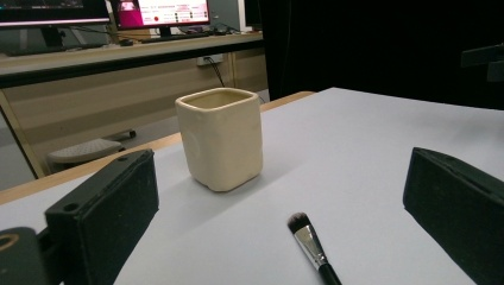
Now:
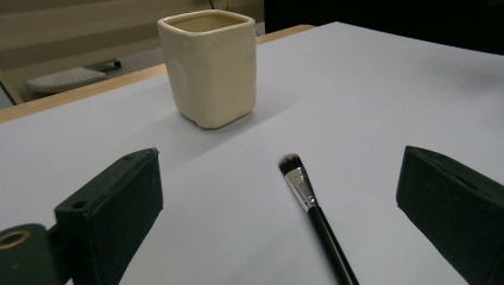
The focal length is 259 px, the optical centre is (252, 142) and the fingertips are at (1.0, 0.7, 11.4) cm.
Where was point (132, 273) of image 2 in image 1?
out of view
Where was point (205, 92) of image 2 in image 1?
[216, 158]
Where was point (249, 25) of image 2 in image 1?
[253, 99]
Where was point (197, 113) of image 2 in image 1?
[210, 178]
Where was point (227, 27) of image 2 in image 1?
[235, 103]
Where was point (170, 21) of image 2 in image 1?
[186, 100]
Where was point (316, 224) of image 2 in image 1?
[328, 282]
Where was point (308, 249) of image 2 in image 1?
out of view
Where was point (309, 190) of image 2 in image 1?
[318, 248]
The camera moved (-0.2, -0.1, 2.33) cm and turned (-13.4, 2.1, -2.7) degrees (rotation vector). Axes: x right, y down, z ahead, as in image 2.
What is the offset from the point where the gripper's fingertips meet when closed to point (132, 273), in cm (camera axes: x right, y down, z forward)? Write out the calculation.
In image 1: out of view, so can't triangulate
Depth by eye: about 17.1 cm
Right of the camera: about -8.0 cm
Down from the camera: about 8.8 cm
From the fingertips = (right, down, depth) - fingertips = (-8.0, 8.8, 17.1) - (1.0, 0.7, 11.4) = (-9.0, 8.1, 5.7) cm
Between the fingers? no
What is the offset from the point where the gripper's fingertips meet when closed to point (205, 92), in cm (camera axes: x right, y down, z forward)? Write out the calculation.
In image 1: (216, 158)
Lens distortion: small
Corrected for the turn = (216, 158) rotated by (13.4, -2.1, 2.7) degrees = (206, 95)
Parallax in y = 95 - 92 = 3 px, too small to triangulate
Depth by eye: about 26.1 cm
Right of the camera = (x - centre x) * depth / focal length = (205 - 252) * 26.1 / 259 = -4.7 cm
Down from the camera = (y - centre y) * depth / focal length = (92 - 142) * 26.1 / 259 = -5.0 cm
From the fingertips = (right, down, depth) - fingertips = (-4.7, -5.0, 26.1) - (1.0, 0.7, 11.4) = (-5.7, -5.7, 14.7) cm
Between the fingers? no
